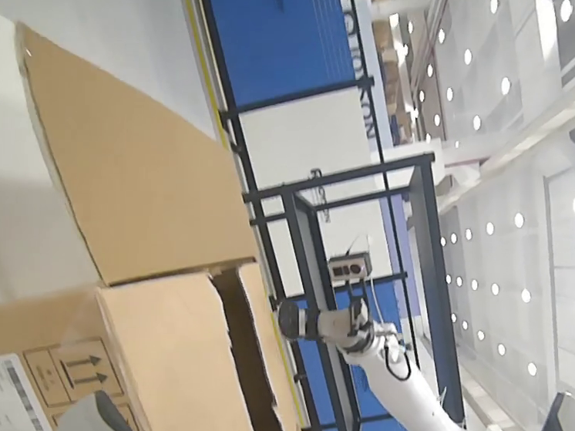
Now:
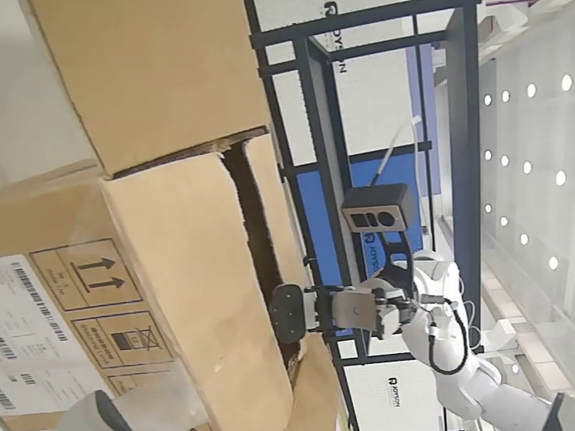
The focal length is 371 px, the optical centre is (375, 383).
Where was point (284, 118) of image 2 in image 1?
[277, 258]
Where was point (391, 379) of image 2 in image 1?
out of view
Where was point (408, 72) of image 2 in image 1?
[383, 219]
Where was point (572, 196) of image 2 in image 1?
[539, 311]
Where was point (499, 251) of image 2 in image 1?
[480, 362]
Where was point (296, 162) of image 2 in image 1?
[287, 294]
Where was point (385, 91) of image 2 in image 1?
[365, 234]
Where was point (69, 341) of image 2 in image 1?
out of view
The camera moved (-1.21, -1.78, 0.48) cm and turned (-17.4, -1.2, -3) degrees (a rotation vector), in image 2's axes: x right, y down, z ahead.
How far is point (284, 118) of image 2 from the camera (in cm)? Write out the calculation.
Match in image 1: (277, 258)
Lens distortion: too large to triangulate
Depth ≈ 261.6 cm
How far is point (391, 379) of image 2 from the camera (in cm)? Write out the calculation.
Match in image 1: out of view, so can't triangulate
Depth ≈ 376.4 cm
